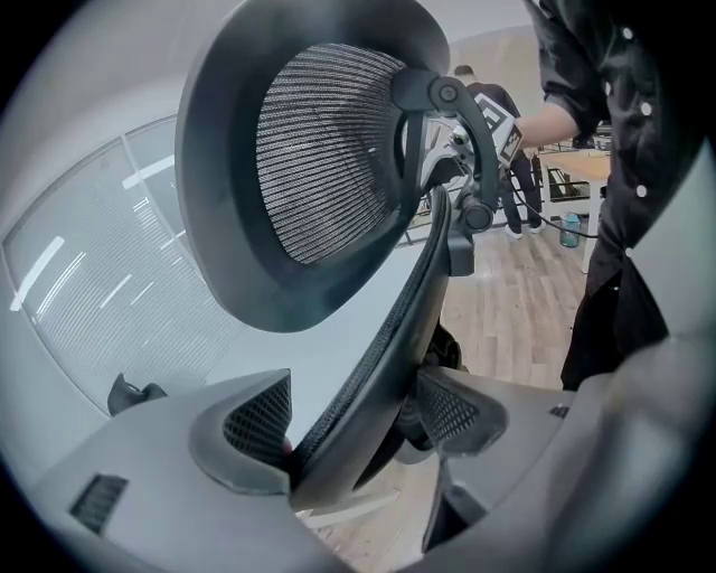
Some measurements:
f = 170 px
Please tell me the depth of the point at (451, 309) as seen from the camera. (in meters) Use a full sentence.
The point at (451, 309) is at a depth of 1.153 m.
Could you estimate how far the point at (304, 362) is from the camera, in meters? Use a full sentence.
The distance between the lens and the point at (304, 362) is 0.448 m.
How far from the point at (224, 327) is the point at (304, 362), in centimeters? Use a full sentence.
A string stretched from the point at (304, 362) to the point at (224, 327) would measure 79.2 cm.
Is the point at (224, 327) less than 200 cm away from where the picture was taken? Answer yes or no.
Yes
